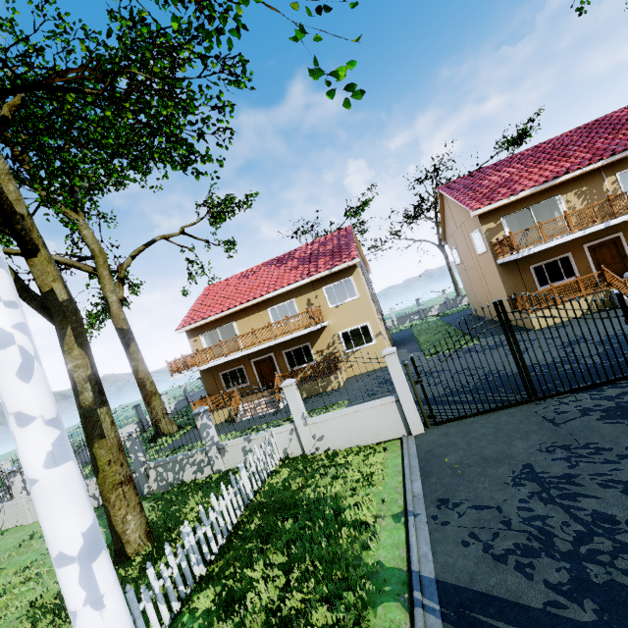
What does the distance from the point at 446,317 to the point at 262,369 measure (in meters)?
19.5

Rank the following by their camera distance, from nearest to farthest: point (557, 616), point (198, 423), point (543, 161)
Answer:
point (557, 616) < point (198, 423) < point (543, 161)

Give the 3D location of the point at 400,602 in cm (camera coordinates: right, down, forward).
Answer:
(120, 399, 433)

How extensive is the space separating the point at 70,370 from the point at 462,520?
902cm

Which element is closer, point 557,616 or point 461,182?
point 557,616

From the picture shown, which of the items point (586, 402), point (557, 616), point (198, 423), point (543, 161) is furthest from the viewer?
point (543, 161)

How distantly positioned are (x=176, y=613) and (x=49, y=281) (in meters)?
7.68

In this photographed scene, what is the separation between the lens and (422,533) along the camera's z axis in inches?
211

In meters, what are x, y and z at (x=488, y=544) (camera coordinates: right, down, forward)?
(2.59, 3.43, 4.68)

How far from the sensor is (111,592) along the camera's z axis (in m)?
1.93

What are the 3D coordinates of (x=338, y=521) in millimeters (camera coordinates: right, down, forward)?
(484, 4182, 6328)

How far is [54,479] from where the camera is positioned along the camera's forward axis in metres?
1.88

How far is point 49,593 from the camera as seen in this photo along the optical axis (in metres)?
7.03

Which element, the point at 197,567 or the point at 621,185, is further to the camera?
the point at 621,185

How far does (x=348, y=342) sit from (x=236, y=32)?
16.2 metres

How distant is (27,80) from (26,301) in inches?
652

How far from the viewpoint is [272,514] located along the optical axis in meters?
7.05

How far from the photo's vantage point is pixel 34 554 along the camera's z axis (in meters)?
9.59

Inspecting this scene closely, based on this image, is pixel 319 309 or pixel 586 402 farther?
pixel 319 309

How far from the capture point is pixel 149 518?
8977 mm

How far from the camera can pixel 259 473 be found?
28.6 feet

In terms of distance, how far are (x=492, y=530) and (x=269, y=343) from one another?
14041 millimetres

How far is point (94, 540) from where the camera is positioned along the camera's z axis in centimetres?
194
